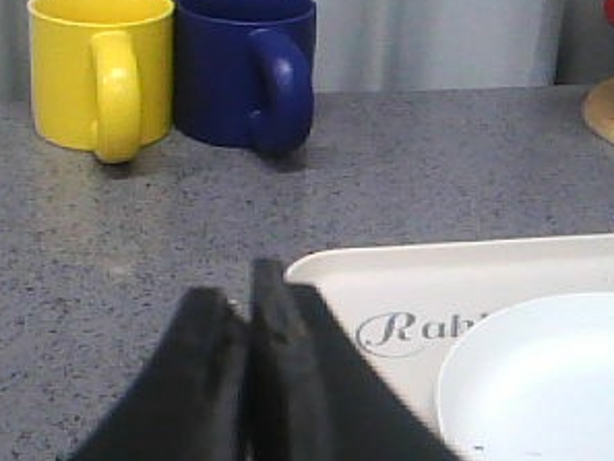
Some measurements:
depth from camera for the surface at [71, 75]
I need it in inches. 22.8
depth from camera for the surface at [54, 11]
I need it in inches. 24.4
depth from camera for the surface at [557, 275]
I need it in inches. 19.8
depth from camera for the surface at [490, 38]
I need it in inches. 28.4
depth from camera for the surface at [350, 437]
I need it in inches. 3.3
